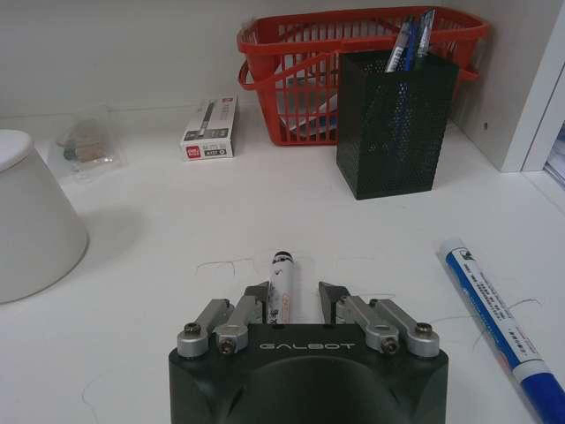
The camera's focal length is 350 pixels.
What's the distance between the blue-capped marker @ column 490, row 327 and the small box @ column 210, row 129?
[A] 53 mm
[B] 98 mm
[C] 181 mm
[D] 335 mm
[D] 335 mm
The plastic bag @ column 84, row 147 — depth?
[A] 257 mm
[B] 414 mm
[B] 414 mm
I'd like to know the distance between the white pen @ column 282, row 278 and the plastic bag @ column 84, row 147.
[A] 846 mm
[B] 526 mm
[C] 1359 mm
[D] 327 mm
[D] 327 mm
